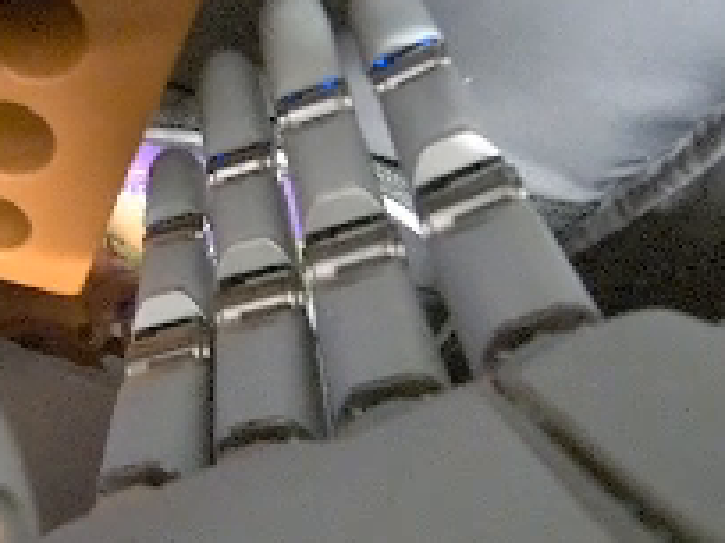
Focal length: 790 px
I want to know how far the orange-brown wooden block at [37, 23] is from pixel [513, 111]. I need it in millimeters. 111 mm
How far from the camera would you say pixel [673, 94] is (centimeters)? 19.2 cm
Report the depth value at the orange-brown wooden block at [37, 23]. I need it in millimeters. 139 mm
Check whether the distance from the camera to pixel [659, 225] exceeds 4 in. Yep
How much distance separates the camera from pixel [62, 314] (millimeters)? 237 mm
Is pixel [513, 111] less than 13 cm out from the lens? Nope
